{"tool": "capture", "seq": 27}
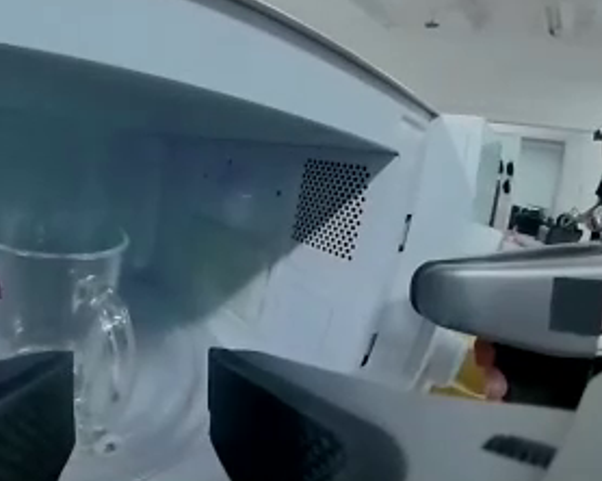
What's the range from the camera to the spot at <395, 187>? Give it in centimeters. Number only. 23.2
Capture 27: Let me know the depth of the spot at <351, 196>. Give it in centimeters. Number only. 24.2
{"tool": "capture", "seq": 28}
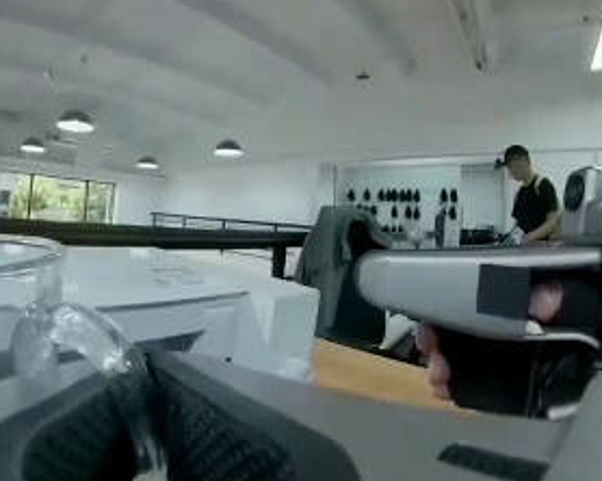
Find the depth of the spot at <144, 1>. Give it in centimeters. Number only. 344.8
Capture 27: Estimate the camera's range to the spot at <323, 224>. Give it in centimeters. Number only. 25.7
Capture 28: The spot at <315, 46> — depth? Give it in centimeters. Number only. 547.9
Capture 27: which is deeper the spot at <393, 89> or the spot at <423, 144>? spot at <423, 144>
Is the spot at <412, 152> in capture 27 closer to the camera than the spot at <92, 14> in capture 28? Yep
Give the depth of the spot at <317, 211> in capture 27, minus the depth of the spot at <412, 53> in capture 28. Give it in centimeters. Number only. -545.1
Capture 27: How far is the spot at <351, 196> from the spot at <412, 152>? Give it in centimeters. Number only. 5.0
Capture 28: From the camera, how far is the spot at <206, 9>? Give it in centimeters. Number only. 380.7
